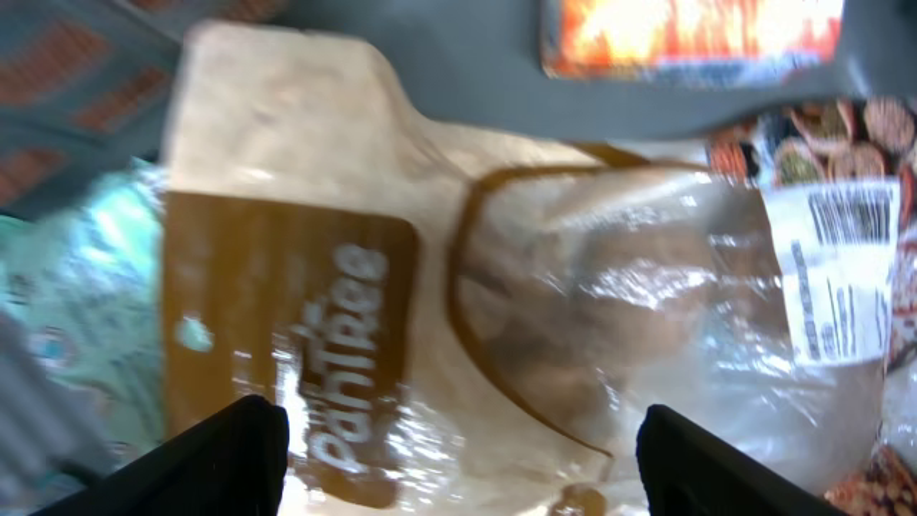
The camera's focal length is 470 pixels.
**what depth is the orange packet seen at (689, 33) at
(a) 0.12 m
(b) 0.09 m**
(a) 0.12 m

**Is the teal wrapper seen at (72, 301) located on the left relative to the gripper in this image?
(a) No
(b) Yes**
(b) Yes

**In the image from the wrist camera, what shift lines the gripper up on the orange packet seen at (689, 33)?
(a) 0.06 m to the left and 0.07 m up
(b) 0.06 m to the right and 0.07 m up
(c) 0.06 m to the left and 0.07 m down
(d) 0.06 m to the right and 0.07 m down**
(b) 0.06 m to the right and 0.07 m up

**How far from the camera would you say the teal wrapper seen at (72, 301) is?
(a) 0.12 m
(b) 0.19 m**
(a) 0.12 m

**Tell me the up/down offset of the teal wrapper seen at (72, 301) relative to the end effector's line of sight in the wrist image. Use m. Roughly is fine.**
0.01 m up.

